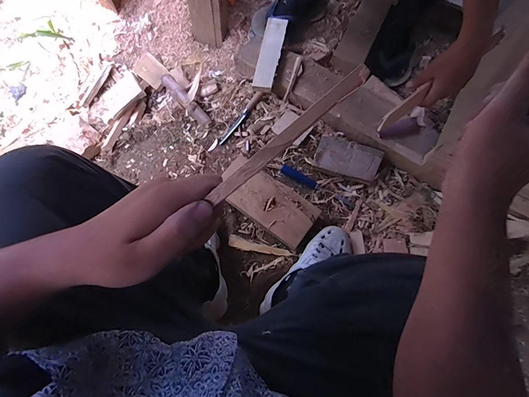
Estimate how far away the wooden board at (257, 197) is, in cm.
77.5
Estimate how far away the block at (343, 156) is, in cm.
82.3
